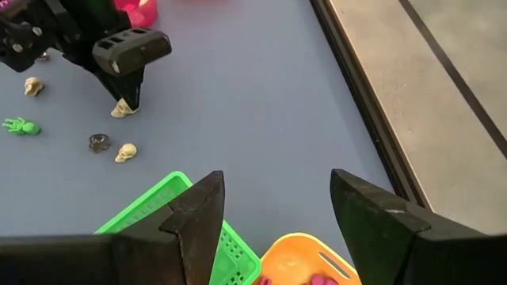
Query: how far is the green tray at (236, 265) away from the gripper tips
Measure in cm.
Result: 17.4 cm
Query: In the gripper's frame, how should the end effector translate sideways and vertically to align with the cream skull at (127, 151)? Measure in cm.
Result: 14.6 cm to the left; 5.4 cm down
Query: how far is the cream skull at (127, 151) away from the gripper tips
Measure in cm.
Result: 22.6 cm
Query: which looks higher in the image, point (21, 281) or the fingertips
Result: the fingertips
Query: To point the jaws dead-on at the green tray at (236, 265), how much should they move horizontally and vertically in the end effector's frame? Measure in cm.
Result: 2.6 cm to the left; 14.4 cm down
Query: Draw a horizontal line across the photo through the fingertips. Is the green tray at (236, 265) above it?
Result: no
